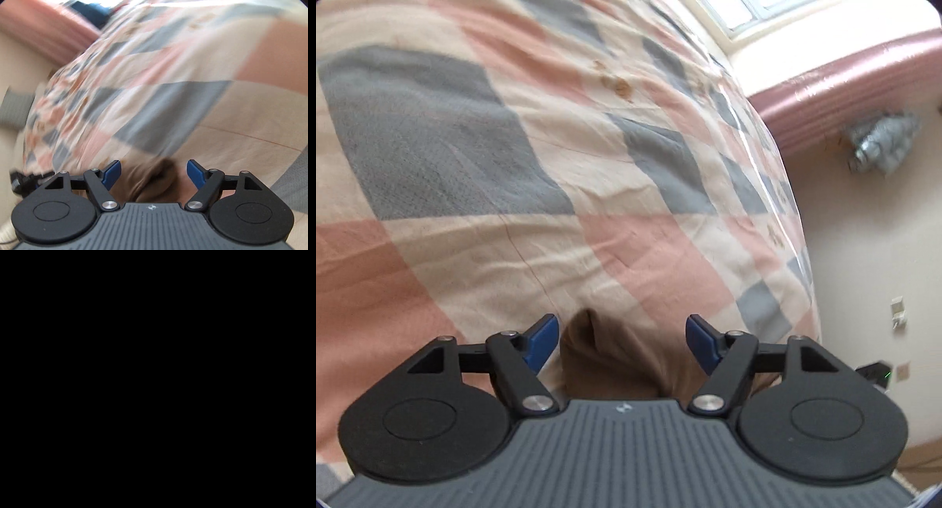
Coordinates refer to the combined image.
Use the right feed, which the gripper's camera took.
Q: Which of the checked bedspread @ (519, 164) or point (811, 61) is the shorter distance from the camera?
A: The checked bedspread @ (519, 164)
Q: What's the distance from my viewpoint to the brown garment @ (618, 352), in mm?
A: Around 215 mm
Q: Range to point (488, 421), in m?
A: Around 0.051 m
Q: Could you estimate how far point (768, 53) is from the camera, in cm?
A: Around 171.5 cm
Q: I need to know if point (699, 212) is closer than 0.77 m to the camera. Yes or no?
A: Yes
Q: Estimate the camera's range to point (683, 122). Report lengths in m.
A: Around 0.425 m
